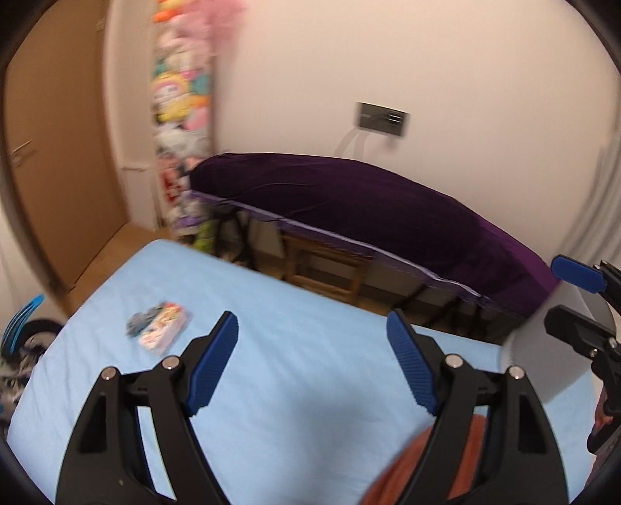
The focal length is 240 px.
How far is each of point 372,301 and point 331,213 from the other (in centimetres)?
68.3

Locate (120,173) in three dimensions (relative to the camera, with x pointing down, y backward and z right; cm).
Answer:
(-61.3, -132.6, -148.5)

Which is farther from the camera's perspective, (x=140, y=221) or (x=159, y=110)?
(x=140, y=221)

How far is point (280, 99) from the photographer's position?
30.37 inches

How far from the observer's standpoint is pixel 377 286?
3.871 ft

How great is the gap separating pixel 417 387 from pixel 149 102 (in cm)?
161.6

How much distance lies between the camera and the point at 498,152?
1.920ft

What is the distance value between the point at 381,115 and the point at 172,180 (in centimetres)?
86.2

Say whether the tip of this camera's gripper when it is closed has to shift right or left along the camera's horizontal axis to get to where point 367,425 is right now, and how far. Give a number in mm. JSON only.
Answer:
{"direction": "right", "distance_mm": 99}

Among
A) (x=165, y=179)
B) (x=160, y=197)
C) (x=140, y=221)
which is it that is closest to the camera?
(x=165, y=179)

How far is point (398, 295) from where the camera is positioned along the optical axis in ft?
3.817

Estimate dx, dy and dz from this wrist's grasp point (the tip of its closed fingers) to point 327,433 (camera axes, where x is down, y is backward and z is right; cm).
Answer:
(27.8, -19.4, 2.7)

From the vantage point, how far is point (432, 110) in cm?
61.5

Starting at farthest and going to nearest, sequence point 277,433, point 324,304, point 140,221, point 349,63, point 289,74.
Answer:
point 140,221
point 289,74
point 349,63
point 324,304
point 277,433

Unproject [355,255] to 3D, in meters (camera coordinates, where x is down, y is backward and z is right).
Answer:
(0.011, -0.807, 0.147)

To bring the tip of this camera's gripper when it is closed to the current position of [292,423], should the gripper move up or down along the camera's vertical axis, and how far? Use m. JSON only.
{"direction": "down", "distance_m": 0.261}

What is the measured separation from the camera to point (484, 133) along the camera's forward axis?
0.575 meters

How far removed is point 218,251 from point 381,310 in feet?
2.693

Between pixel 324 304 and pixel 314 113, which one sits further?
pixel 314 113

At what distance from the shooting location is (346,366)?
429mm

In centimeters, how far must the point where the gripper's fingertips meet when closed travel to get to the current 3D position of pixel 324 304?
42.9

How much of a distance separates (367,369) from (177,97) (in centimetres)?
102.8

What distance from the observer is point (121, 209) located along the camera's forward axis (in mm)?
1445

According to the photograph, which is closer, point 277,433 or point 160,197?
point 277,433

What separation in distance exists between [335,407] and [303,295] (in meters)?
0.275

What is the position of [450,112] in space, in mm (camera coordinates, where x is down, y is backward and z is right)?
(-464, -590, 459)

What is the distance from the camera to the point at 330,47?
593mm
